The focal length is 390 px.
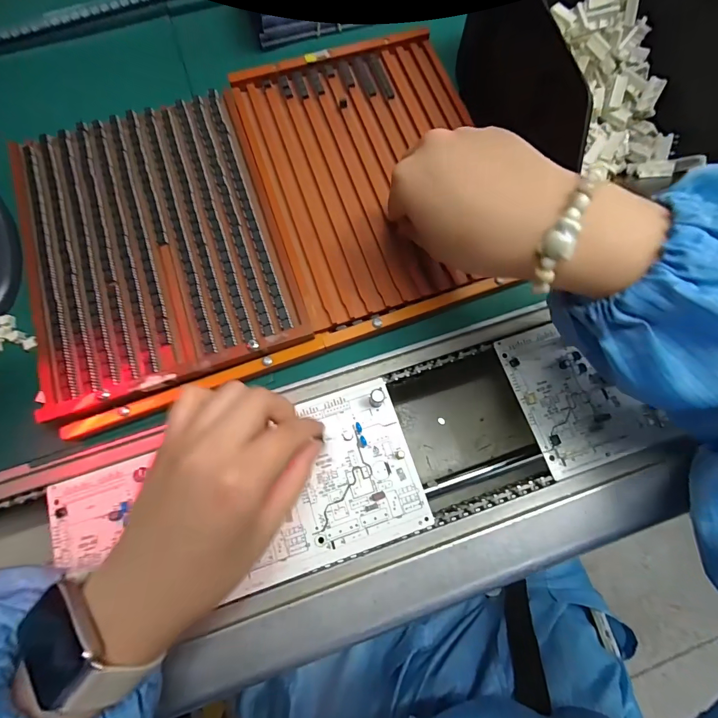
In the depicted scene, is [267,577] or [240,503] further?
[267,577]

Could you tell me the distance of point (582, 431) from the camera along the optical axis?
0.295 metres

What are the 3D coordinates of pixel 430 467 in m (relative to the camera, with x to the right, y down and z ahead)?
(0.070, 0.107, 0.383)

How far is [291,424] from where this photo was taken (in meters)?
0.218

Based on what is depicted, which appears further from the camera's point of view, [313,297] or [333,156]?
[333,156]

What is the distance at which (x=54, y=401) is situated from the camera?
0.255 metres

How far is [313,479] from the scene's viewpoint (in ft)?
0.927

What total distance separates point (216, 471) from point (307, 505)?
11.8 cm

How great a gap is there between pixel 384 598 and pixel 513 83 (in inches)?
14.63

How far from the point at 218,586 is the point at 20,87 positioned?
0.450 m

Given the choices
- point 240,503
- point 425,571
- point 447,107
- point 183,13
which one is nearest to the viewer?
point 240,503

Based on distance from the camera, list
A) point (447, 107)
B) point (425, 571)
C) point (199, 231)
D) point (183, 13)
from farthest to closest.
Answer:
point (183, 13) > point (447, 107) > point (199, 231) > point (425, 571)

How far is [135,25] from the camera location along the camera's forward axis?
0.372 m

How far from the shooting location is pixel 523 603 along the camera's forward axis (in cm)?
38.2

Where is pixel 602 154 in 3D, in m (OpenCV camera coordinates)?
(0.207, -0.175, 0.332)

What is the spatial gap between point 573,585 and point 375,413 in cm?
33.5

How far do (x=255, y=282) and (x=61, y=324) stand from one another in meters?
0.135

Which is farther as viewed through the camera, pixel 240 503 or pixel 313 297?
pixel 313 297

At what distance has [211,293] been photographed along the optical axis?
27.7 centimetres

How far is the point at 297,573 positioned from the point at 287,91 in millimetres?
380

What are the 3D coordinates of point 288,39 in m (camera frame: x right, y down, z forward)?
(-0.066, -0.302, 0.369)

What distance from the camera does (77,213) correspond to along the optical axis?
0.968 ft

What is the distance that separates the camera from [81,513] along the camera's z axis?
0.274 m
